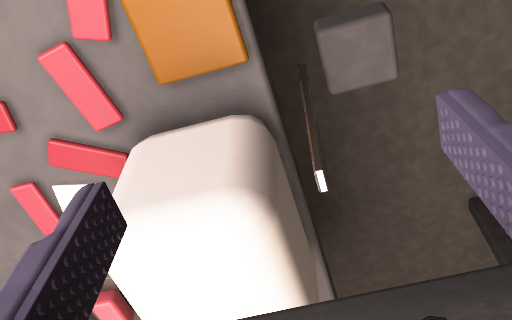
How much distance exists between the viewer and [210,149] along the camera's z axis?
559 millimetres

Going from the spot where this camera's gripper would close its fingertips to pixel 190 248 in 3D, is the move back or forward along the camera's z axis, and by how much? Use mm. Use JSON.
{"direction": "forward", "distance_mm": 329}

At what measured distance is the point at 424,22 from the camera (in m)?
1.300

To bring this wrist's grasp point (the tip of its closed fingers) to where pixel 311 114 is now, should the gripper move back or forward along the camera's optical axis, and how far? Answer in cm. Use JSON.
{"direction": "forward", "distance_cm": 30.0}

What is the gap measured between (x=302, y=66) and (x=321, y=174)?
208mm

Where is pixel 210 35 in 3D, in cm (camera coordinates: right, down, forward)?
(-5.7, -15.7, 57.5)

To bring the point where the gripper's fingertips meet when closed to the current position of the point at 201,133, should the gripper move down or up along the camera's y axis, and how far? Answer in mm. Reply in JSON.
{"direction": "up", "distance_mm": 36}

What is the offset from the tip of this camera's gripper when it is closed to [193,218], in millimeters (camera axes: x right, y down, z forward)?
(-70, 60, 326)

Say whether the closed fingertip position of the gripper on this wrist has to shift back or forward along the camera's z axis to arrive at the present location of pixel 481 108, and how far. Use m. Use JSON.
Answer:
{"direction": "back", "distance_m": 0.029}

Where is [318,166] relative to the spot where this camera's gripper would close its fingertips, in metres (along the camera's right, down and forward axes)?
(0.048, 0.004, 0.229)

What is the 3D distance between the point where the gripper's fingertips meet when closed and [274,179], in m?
0.396

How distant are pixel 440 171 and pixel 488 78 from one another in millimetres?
363

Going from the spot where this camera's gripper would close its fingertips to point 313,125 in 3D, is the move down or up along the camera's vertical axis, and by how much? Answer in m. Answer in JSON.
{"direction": "up", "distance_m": 0.035}

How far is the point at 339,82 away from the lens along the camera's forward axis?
57.1cm

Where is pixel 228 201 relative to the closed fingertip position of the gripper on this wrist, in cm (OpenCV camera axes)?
(-3.3, 4.2, 32.6)

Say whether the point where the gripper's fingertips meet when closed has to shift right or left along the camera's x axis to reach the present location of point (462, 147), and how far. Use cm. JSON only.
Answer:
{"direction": "right", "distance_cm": 5.2}

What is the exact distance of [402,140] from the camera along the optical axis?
1.533m

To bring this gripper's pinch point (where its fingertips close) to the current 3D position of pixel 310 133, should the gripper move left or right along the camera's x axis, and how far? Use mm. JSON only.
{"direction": "right", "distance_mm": 46}

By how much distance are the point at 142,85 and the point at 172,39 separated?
0.293 ft

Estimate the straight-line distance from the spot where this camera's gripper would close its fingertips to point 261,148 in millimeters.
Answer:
414
